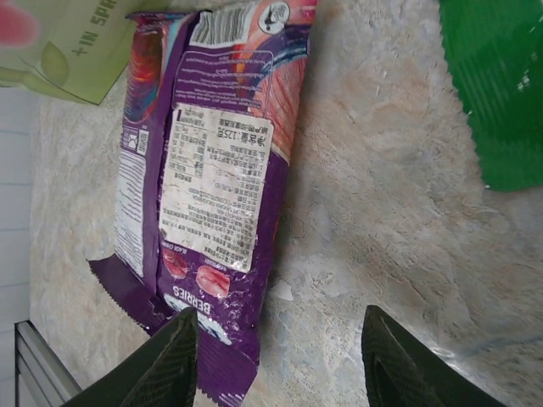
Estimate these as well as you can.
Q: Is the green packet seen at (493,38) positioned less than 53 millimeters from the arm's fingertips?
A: nope
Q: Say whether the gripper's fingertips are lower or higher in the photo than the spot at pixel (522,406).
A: higher
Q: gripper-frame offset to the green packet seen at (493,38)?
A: 53 millimeters right, 74 millimeters up, 23 millimeters forward
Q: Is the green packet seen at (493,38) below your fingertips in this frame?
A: nope
